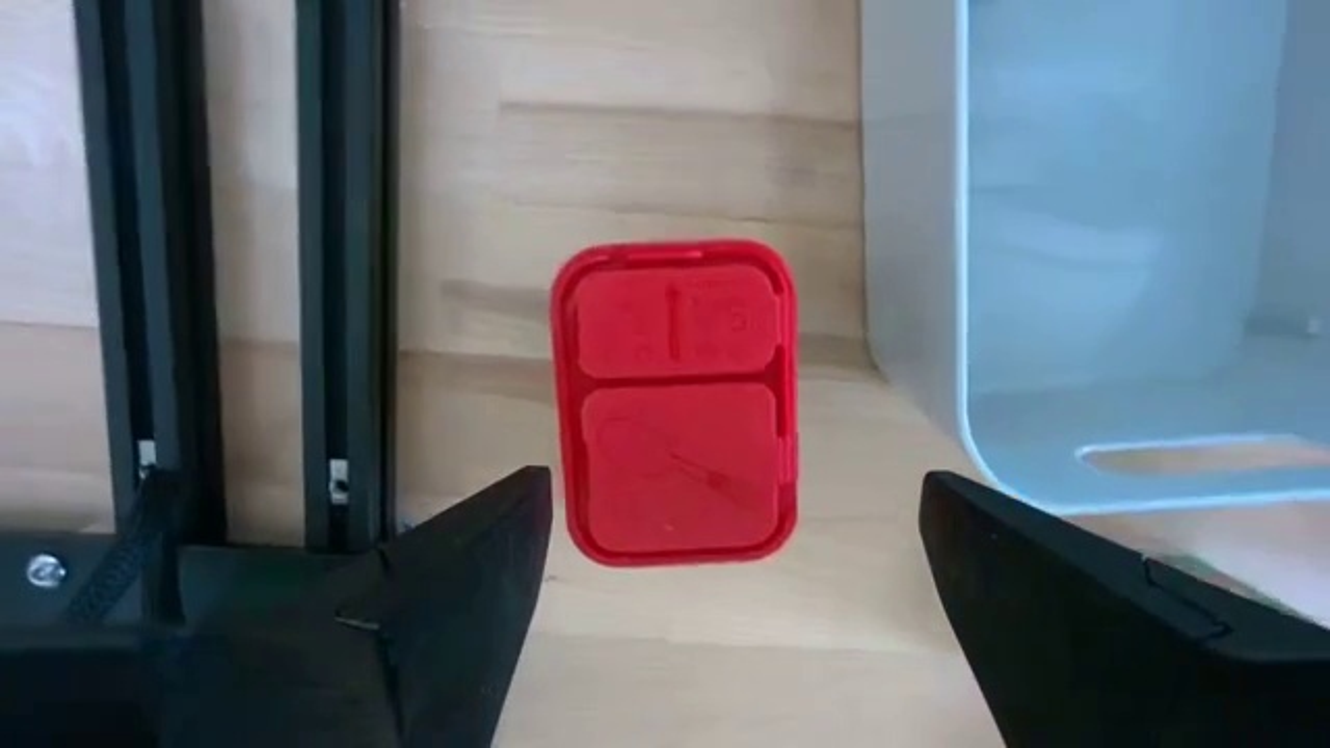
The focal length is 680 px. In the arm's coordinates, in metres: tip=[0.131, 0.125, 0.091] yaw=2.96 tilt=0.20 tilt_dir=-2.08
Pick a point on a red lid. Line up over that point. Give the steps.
Red lid: pixel (672, 312)
Spot straight below the gripper: (712, 454)
Gap right in the image: about -0.008 m
Gap up in the image: about 0.029 m
Image right, in the arm's axes = (cos(yaw), sin(yaw)) = (cos(2.96), sin(2.96)) = (-0.984, 0.181)
Image up, in the arm's axes = (-sin(yaw), cos(yaw)) = (-0.181, -0.984)
Move = gap right * image right + gap up * image up = -0.008 * (-0.984, 0.181) + 0.029 * (-0.181, -0.984) = (0.003, -0.030) m
New position = tip + move = (0.131, 0.125) + (0.003, -0.030) = (0.134, 0.095) m
Distance to move = sqrt(0.003^2 + (-0.030)^2) = 0.030 m
Already lined up (within 0.02 m)? 0.030 >= 0.02, so no
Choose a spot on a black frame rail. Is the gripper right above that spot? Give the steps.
Black frame rail: pixel (362, 117)
Spot straight below the gripper: (712, 454)
Gap right in the image: about -0.088 m
Gap up in the image: about 0.079 m
Image right, in the arm's axes = (cos(yaw), sin(yaw)) = (cos(2.96), sin(2.96)) = (-0.984, 0.181)
Image up, in the arm's axes = (-sin(yaw), cos(yaw)) = (-0.181, -0.984)
Move = gap right * image right + gap up * image up = -0.088 * (-0.984, 0.181) + 0.079 * (-0.181, -0.984) = (0.072, -0.094) m
New position = tip + move = (0.131, 0.125) + (0.072, -0.094) = (0.203, 0.031) m
Distance to move = sqrt(0.072^2 + (-0.094)^2) = 0.118 m
Lined up (within 0.02 m)? 0.118 >= 0.02, so no
